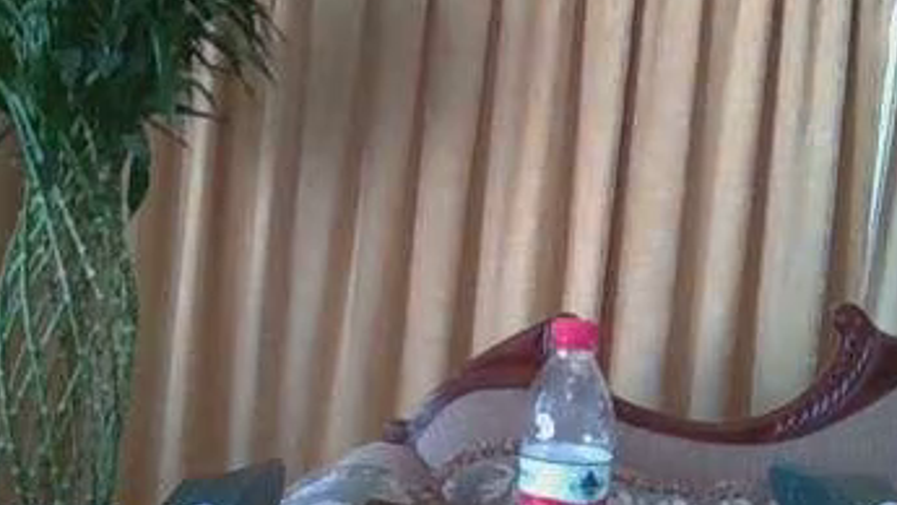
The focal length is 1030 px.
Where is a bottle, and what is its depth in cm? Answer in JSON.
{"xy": [568, 449], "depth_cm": 66.7}
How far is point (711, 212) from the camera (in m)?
2.579
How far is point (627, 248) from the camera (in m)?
2.615
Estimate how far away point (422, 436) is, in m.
2.085
